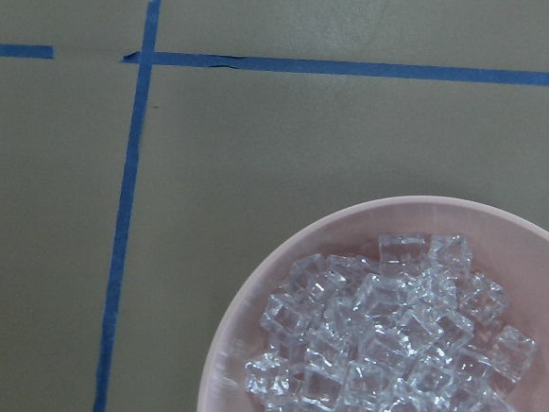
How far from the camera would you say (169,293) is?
11.80 inches

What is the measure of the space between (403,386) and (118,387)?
184 millimetres

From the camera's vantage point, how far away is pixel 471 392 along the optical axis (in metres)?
0.241

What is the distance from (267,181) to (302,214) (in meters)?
0.034

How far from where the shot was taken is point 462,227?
0.216 metres

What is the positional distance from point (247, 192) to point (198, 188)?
35mm

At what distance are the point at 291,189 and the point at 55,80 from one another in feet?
0.645

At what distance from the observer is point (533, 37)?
0.319 meters

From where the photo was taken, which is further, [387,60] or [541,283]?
[387,60]

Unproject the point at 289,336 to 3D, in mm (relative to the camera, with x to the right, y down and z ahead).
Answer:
(8, 72, 242)

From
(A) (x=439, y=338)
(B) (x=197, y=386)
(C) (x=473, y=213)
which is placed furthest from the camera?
(B) (x=197, y=386)

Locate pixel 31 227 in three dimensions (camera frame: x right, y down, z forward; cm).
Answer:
(-17.4, 1.5, 31.0)

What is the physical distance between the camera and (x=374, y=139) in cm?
31.2

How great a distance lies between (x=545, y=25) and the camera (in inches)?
12.62

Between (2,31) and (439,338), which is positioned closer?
(439,338)

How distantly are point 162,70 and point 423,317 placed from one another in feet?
0.809

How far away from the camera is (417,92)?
31.6cm

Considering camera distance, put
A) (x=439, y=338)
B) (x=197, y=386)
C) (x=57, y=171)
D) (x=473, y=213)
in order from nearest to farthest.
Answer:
(x=473, y=213) → (x=439, y=338) → (x=197, y=386) → (x=57, y=171)

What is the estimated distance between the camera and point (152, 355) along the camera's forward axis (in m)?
0.293

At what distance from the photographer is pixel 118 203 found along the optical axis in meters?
0.311

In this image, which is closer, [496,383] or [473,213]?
[473,213]

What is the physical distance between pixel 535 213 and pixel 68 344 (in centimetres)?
33.1

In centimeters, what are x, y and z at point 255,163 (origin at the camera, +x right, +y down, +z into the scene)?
(-1.4, -3.0, 31.2)
